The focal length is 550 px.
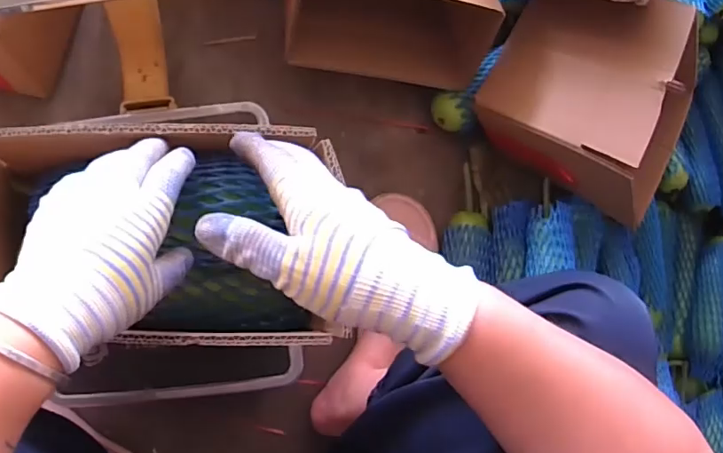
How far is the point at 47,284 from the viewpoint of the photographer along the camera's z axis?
23.0 centimetres

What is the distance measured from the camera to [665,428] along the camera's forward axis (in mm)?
242

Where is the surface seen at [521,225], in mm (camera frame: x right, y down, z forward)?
(213, 2, 693)

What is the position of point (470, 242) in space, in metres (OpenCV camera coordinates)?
(0.146, 0.022, 0.716)

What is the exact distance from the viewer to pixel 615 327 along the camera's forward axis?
0.32 m

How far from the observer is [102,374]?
0.52 m

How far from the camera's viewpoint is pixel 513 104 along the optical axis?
655 mm

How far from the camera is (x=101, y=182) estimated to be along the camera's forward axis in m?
0.29

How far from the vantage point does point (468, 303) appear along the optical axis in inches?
10.06

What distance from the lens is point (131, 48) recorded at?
23.04 inches

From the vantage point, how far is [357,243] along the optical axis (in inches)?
10.22
